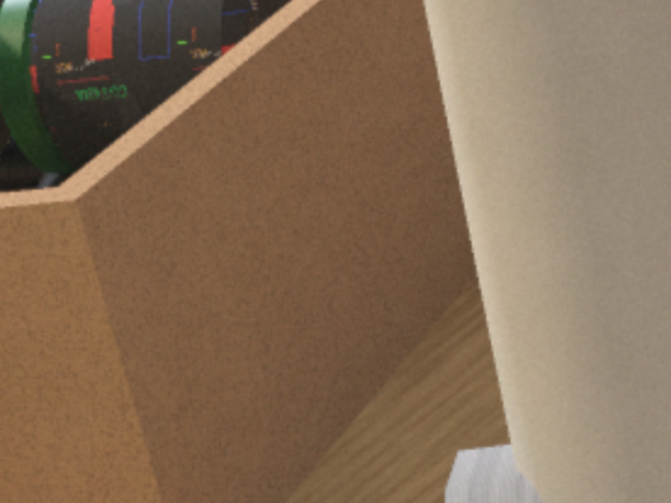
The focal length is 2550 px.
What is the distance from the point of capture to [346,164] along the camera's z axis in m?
0.789

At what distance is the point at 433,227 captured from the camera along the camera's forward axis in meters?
0.846

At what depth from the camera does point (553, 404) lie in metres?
0.358

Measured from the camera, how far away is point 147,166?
678mm

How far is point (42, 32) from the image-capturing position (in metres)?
0.864

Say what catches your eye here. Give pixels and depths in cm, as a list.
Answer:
- jar (130, 35): 84.8 cm

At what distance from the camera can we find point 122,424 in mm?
666
